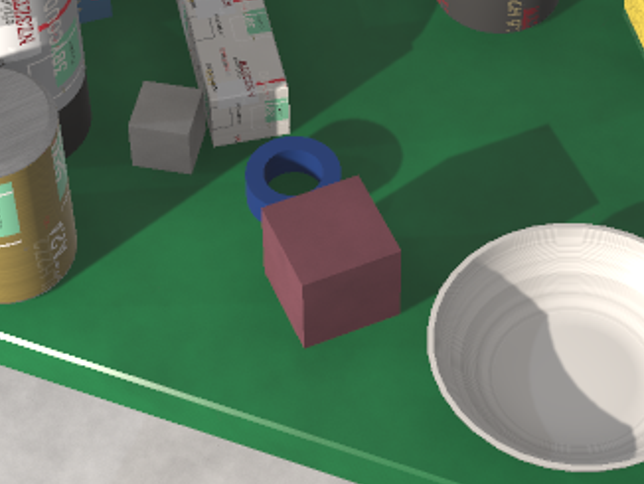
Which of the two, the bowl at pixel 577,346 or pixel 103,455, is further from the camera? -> That would be pixel 103,455.
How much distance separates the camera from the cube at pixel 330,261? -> It's 115.4 centimeters away.
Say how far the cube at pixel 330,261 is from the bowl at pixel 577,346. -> Somewhere around 13.7 centimeters.
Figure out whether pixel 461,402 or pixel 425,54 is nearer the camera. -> The nearer one is pixel 461,402.
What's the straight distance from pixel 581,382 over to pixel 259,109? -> Around 23.5 centimeters, point to point.
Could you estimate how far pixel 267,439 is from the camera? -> It's roughly 117.1 centimeters from the lens.
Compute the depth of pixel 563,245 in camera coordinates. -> Looks like 119.3 centimeters.
